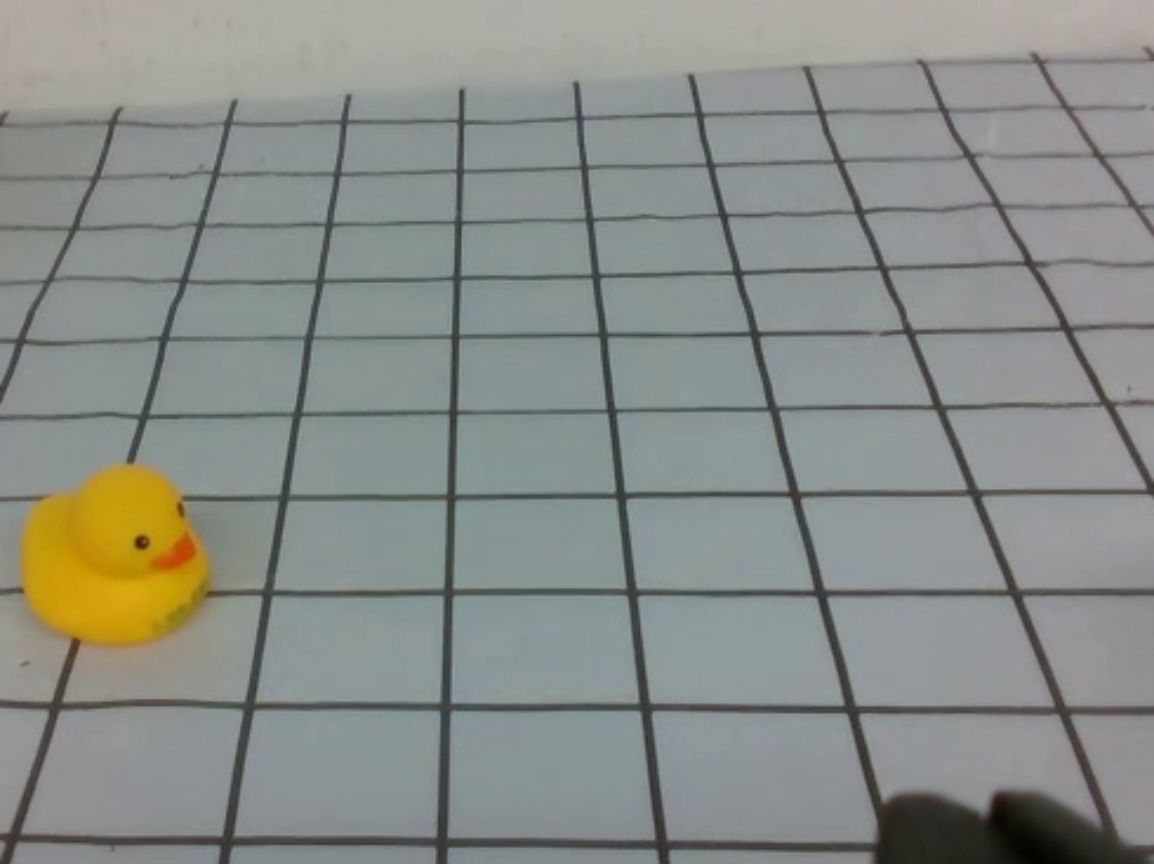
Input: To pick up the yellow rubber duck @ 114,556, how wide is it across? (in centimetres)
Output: Maybe 3.9 cm.
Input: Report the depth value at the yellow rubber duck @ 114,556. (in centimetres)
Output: 29.4 cm, roughly.
